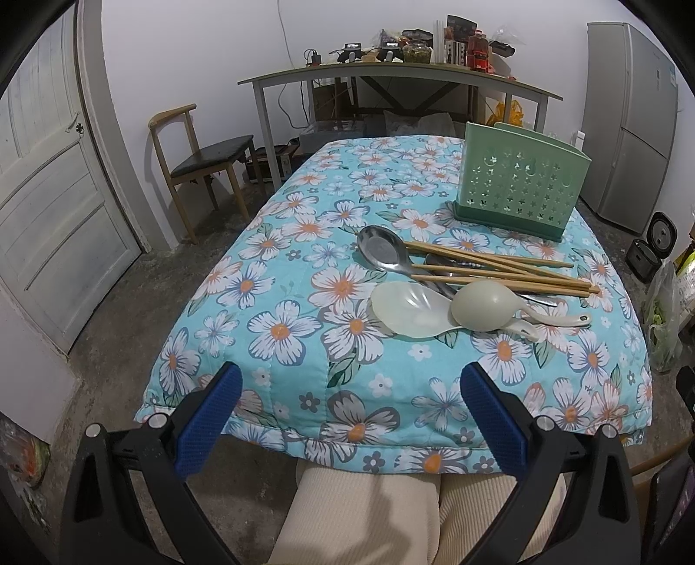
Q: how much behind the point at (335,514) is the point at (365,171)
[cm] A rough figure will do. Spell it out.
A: Twenty-nine centimetres
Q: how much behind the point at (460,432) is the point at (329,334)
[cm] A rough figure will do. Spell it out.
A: Five centimetres
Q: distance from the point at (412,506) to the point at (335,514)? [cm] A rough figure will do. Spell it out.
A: Six centimetres
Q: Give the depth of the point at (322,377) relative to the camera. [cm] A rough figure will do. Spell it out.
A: Twenty centimetres
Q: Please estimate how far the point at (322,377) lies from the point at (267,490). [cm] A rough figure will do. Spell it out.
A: Fifty-five centimetres
